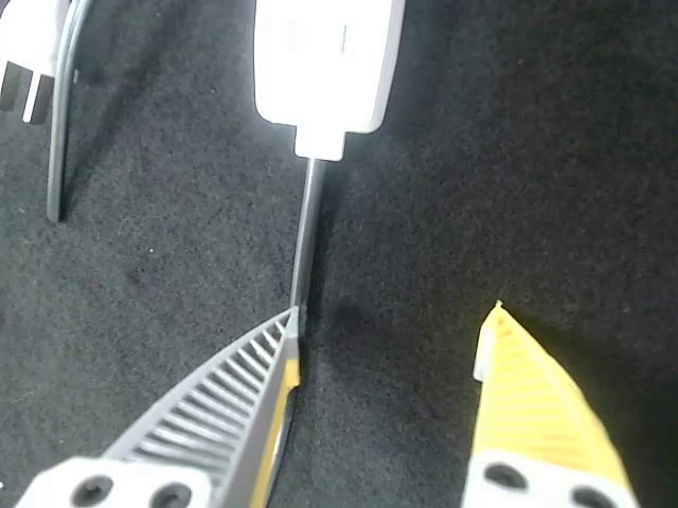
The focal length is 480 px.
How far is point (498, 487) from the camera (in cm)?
7.4
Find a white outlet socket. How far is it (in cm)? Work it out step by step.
Location: (324, 58)
Edge pixels: (254, 80), (391, 80)
Size in pixels = 391 − 254 = 137 px
Physical size ≈ 3.1 cm
Distance = focal length × physical size / size in pixels = 480 × 3.1 / 137 = 10.9 cm
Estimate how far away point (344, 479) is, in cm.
13.5
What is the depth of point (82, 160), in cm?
14.6
